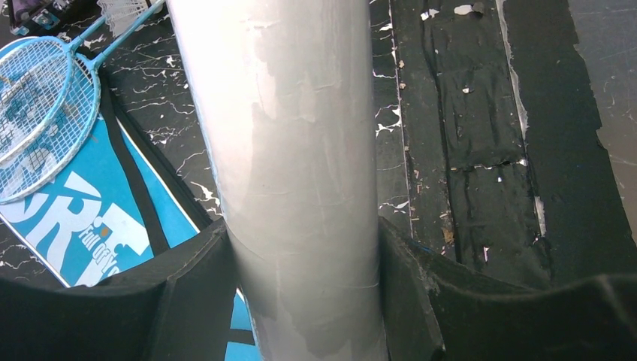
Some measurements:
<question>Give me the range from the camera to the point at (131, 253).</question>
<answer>35.1 cm</answer>
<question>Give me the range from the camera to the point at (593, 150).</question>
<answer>25.8 cm</answer>
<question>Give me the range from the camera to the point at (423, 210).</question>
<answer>29.4 cm</answer>
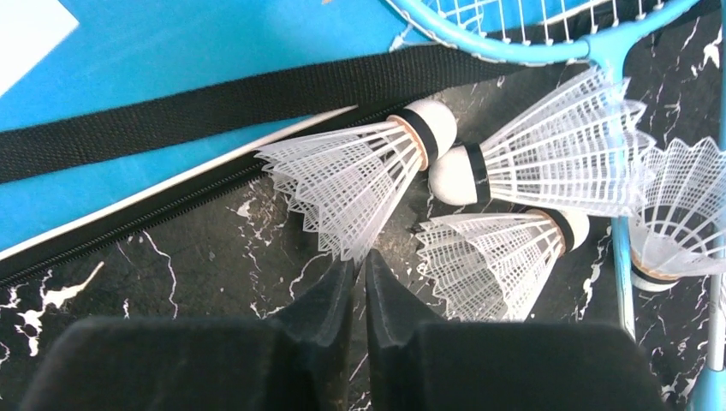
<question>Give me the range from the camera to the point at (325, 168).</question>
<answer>14.5 cm</answer>
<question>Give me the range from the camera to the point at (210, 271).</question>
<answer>18.1 cm</answer>
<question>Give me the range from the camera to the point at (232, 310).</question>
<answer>18.9 cm</answer>
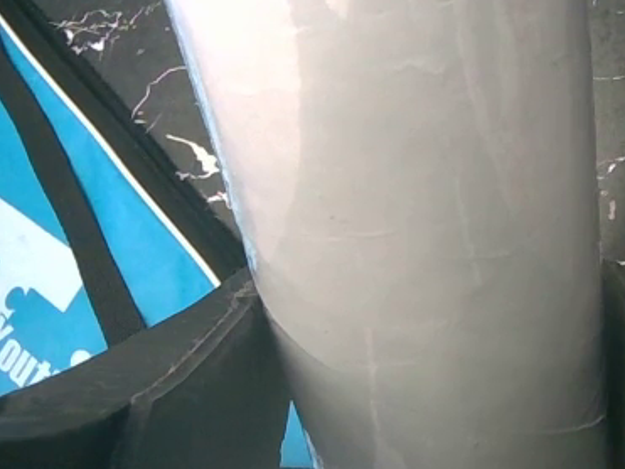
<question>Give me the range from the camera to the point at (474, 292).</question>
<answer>9.4 cm</answer>
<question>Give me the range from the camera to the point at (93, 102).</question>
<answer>38.7 cm</answer>
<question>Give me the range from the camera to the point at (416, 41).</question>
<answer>8.1 cm</answer>
